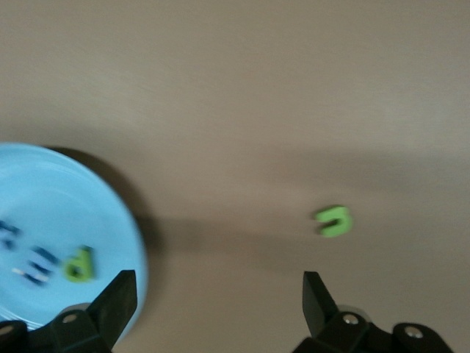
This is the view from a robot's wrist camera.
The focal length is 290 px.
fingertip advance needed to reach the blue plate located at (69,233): 9.2 cm
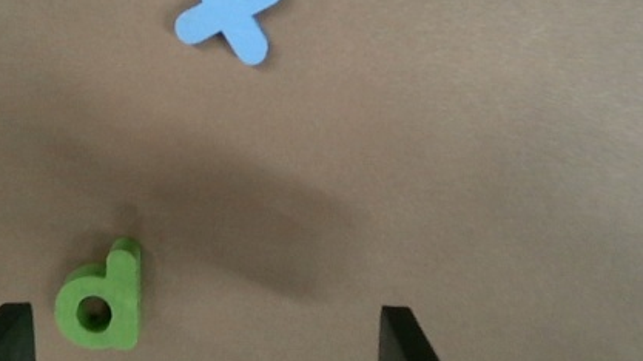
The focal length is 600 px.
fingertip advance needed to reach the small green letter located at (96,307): 1.5 cm
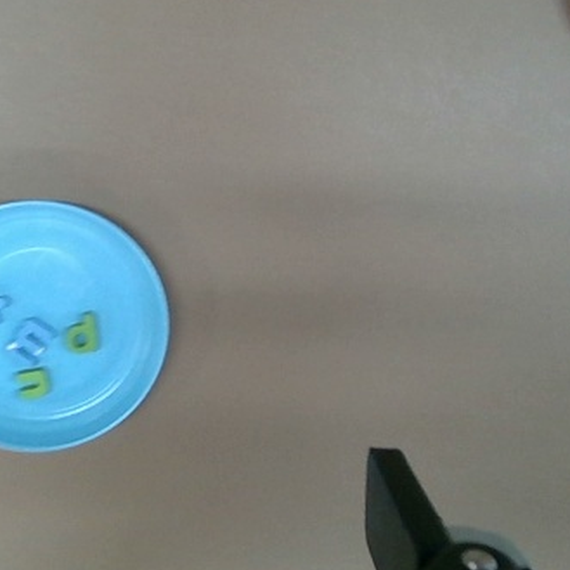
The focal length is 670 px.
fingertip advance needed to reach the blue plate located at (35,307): 37.0 cm
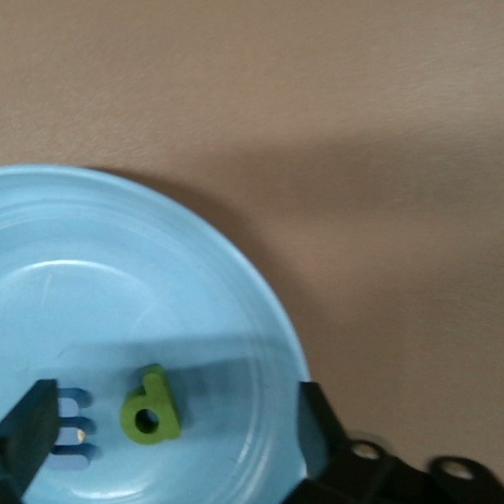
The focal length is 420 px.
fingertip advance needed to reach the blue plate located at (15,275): 2.0 cm
